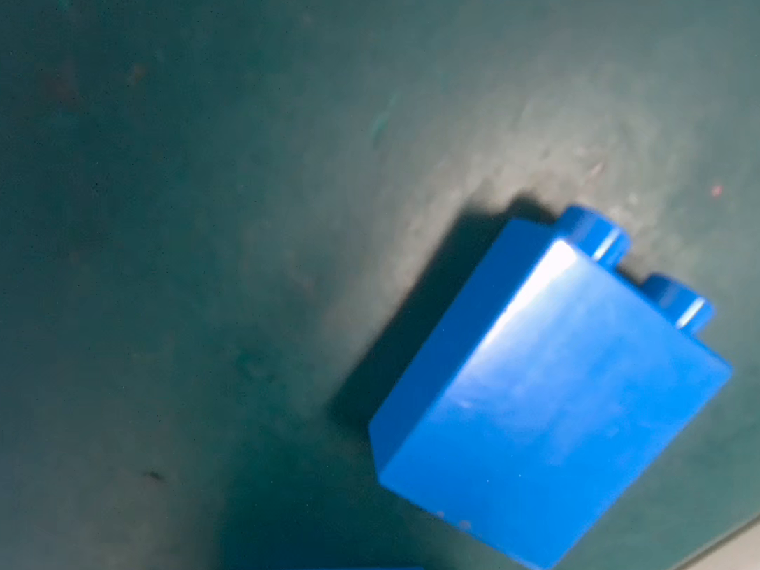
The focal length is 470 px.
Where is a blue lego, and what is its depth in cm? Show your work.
Location: (559, 375)
Opposite edges: (460, 528), (630, 282)
Size in pixels = √((630 − 460)² + (528 − 282)²) = 299 px
Real size ≈ 4.1 cm
Depth = focal length × real size ÷ size in pixels = 470 × 4.1 ÷ 299 = 6.4 cm
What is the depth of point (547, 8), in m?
0.06
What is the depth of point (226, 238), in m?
0.07
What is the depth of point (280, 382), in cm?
7.9
